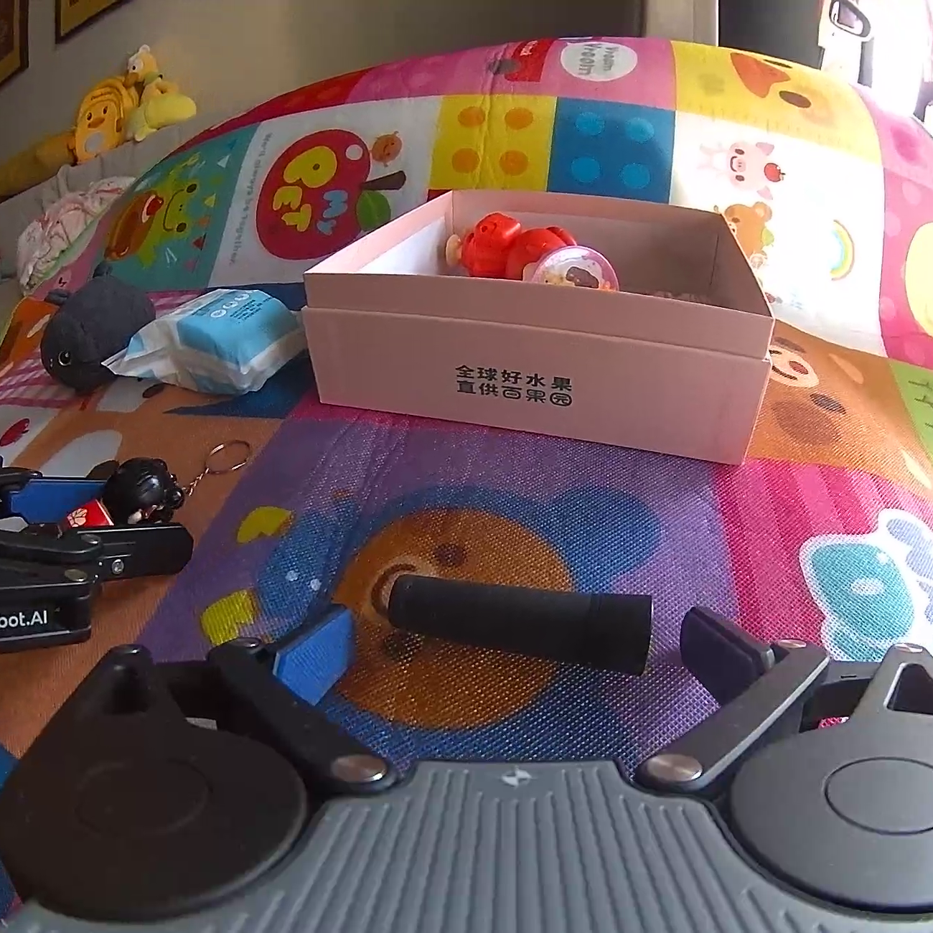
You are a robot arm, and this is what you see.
Input: If a visual-servo error is the black cylinder @ (594, 629)'s pixel position minus the plush @ (96, 319)'s, does the x part of that error point left or right? Answer in JSON.
Output: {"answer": "right"}
Input: If the photo is rotated 90 degrees clockwise, which ends up farther left: the black cylinder @ (594, 629) or the plush @ (96, 319)? Answer in JSON.
Output: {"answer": "the black cylinder"}
Input: Two claims: the black cylinder @ (594, 629) is to the left of the plush @ (96, 319), or the black cylinder @ (594, 629) is to the right of the plush @ (96, 319), from the camera's view. Which direction appears in the false claim: right or left? Answer in JSON.
Output: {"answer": "left"}
